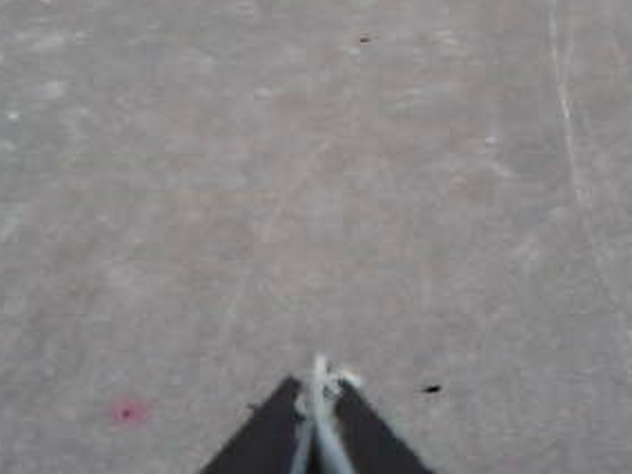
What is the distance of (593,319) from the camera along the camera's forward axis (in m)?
0.314

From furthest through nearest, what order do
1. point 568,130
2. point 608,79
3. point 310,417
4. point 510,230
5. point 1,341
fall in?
point 608,79, point 568,130, point 510,230, point 1,341, point 310,417

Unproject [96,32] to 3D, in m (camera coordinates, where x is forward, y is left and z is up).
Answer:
(0.514, 0.113, 0.106)

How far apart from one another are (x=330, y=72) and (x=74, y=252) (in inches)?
6.32

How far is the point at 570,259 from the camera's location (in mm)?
339

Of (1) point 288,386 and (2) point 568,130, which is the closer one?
(1) point 288,386

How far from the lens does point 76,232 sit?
1.210 feet

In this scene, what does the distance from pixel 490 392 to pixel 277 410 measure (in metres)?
0.184

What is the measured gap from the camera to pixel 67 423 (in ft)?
0.958

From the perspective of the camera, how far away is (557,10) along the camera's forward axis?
0.501 meters

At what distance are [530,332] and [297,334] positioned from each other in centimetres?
7.3

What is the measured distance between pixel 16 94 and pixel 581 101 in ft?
0.832

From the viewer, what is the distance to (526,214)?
14.21 inches

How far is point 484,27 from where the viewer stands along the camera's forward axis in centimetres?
48.9

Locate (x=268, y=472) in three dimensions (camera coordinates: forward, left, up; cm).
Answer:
(10.0, 0.5, -2.3)

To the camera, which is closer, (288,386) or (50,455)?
(288,386)

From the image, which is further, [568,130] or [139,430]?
[568,130]

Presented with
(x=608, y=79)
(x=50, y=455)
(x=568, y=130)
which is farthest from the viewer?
(x=608, y=79)

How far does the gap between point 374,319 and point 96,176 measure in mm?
142

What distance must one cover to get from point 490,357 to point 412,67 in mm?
195

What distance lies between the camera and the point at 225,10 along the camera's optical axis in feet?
1.727

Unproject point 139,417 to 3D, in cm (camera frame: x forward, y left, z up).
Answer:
(29.2, 5.1, -5.2)

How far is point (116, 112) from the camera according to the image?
44.3 centimetres
